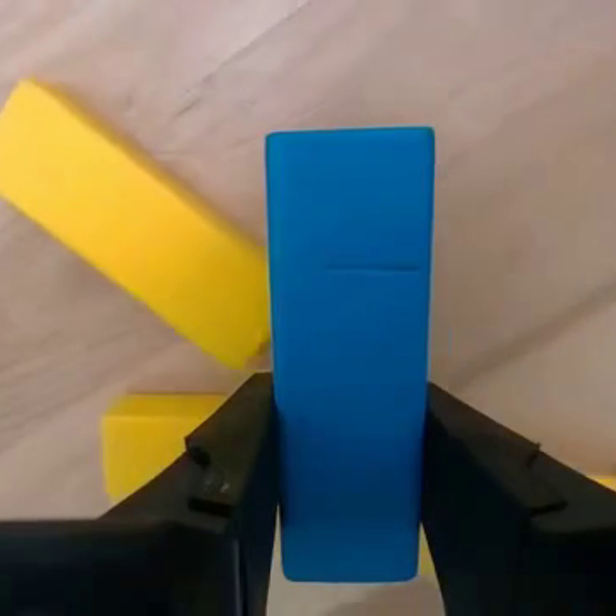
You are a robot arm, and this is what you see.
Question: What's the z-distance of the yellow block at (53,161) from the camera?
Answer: 120 millimeters

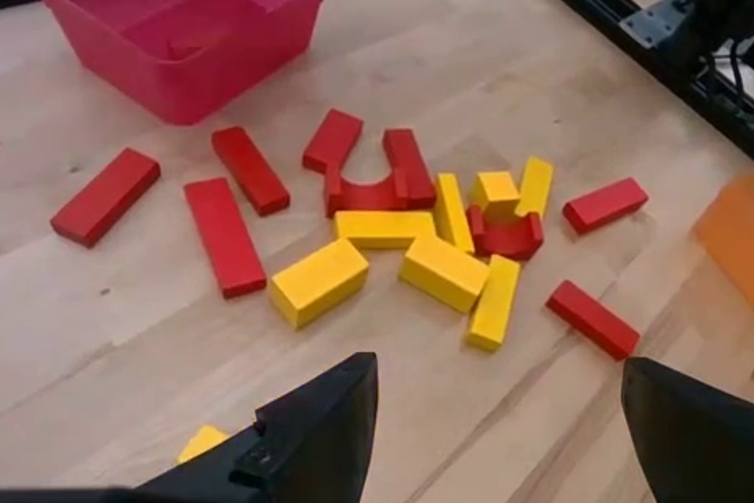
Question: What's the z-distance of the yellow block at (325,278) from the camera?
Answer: 348 millimeters

